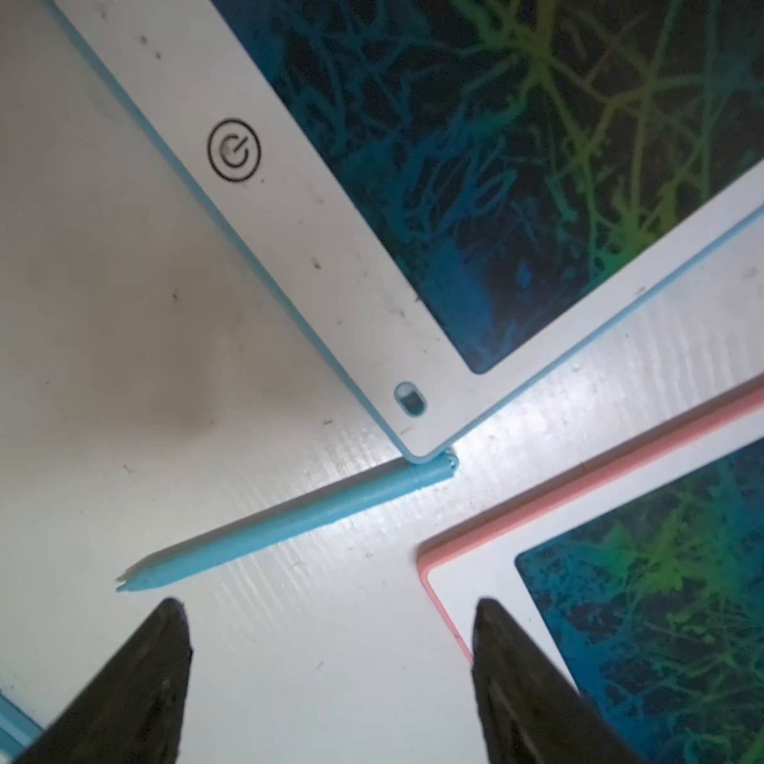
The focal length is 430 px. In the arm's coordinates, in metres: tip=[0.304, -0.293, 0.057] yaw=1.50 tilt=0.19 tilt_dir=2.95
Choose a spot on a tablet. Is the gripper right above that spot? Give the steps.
Tablet: pixel (462, 170)
Going straight down, the gripper lands at: (327, 512)
Gap right in the image ≈ 0.035 m
Gap up in the image ≈ 0.093 m
Image right, in the arm's axes = (cos(yaw), sin(yaw)) = (cos(1.50), sin(1.50)) = (0.071, 0.997)
Image up, in the arm's axes = (-sin(yaw), cos(yaw)) = (-0.997, 0.071)
Move = gap right · image right + gap up · image up = 0.035 · (0.071, 0.997) + 0.093 · (-0.997, 0.071) = (-0.090, 0.041) m
Goal = tip + move = (0.304, -0.293) + (-0.090, 0.041) = (0.214, -0.252) m
Length of the move = √((-0.090)² + 0.041²) = 0.099 m
Lined up (within 0.02 m)? 0.099 ≥ 0.02, so no
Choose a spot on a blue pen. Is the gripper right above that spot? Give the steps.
Blue pen: pixel (407, 479)
Going straight down, the gripper lands at: (327, 512)
Gap right in the image ≈ 0.025 m
Gap up in the image ≈ 0.011 m
Image right, in the arm's axes = (cos(yaw), sin(yaw)) = (cos(1.50), sin(1.50)) = (0.071, 0.997)
Image up, in the arm's axes = (-sin(yaw), cos(yaw)) = (-0.997, 0.071)
Move = gap right · image right + gap up · image up = 0.025 · (0.071, 0.997) + 0.011 · (-0.997, 0.071) = (-0.009, 0.026) m
Goal = tip + move = (0.304, -0.293) + (-0.009, 0.026) = (0.295, -0.267) m
Length of the move = √((-0.009)² + 0.026²) = 0.028 m
Lined up (within 0.02 m)? 0.028 ≥ 0.02, so no
